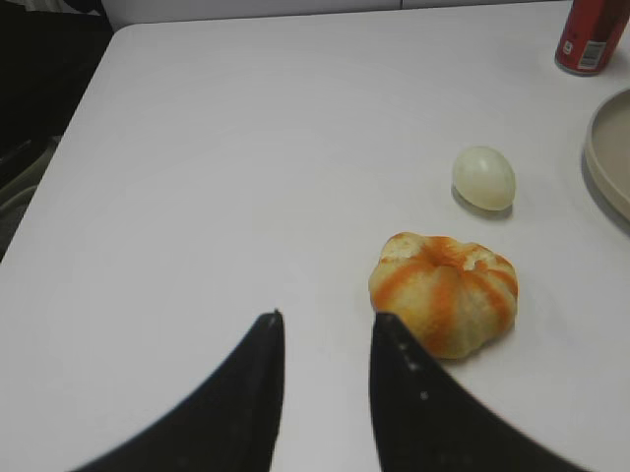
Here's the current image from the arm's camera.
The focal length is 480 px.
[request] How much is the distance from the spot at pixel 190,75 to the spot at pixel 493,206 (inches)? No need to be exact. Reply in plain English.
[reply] Straight-line distance, the spot at pixel 190,75 to the spot at pixel 493,206: 14 inches.
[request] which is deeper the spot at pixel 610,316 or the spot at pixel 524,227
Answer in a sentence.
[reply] Of the spot at pixel 610,316 and the spot at pixel 524,227, the one farther from the camera is the spot at pixel 524,227.
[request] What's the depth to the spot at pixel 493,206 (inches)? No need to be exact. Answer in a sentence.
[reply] The estimated depth of the spot at pixel 493,206 from the camera is 15 inches.
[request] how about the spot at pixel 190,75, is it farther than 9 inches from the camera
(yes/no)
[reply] yes
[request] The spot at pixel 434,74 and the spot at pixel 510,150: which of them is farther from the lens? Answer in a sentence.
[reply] Of the spot at pixel 434,74 and the spot at pixel 510,150, the more remote from the camera is the spot at pixel 434,74.
